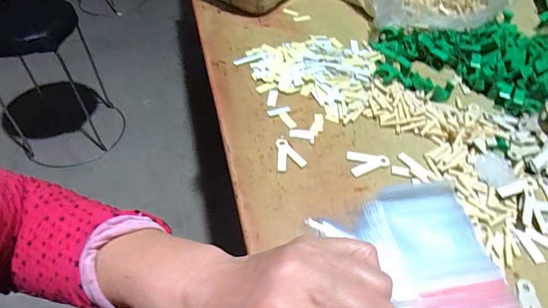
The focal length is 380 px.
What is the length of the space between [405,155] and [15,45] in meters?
1.094

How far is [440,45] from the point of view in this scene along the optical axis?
20.42 inches

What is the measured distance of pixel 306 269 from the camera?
183mm

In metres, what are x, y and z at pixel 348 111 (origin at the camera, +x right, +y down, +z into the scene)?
(0.090, -0.051, 0.450)

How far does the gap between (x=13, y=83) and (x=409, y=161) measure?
56.94 inches

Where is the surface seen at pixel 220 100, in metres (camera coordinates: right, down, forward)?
(-0.064, -0.065, 0.462)

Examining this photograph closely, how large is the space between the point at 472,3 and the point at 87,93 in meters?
1.336

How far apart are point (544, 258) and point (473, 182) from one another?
0.294ft

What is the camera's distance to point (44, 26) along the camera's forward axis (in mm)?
1057

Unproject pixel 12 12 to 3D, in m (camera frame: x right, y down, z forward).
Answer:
(-0.692, -0.376, 1.033)

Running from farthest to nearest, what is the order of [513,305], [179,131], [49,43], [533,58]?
1. [179,131]
2. [49,43]
3. [533,58]
4. [513,305]

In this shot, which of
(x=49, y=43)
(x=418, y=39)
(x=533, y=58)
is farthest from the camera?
(x=49, y=43)

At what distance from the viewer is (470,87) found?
0.485 meters

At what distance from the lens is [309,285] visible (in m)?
0.178

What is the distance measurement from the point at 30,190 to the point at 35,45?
3.003 ft

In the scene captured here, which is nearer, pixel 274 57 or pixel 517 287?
pixel 517 287

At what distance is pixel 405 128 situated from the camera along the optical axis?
1.424 feet

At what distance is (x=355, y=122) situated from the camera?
44.5 centimetres

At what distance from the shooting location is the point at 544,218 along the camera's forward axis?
0.352 meters

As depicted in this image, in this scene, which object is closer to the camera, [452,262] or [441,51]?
[452,262]

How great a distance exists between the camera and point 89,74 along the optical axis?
1.424 m

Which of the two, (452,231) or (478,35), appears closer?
(452,231)

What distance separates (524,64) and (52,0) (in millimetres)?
1161
